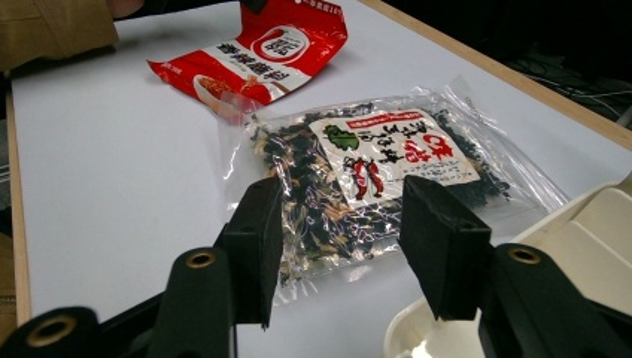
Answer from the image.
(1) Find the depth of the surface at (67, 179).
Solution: 27.5 centimetres
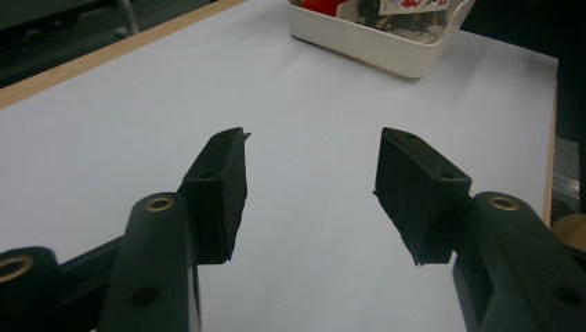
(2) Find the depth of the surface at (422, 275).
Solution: 22.0 centimetres
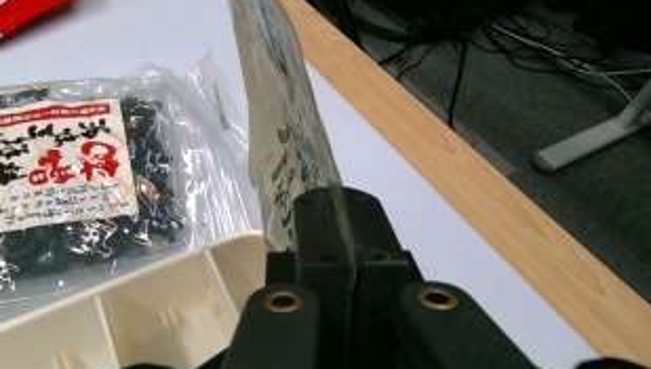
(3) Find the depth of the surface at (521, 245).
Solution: 31.8 centimetres
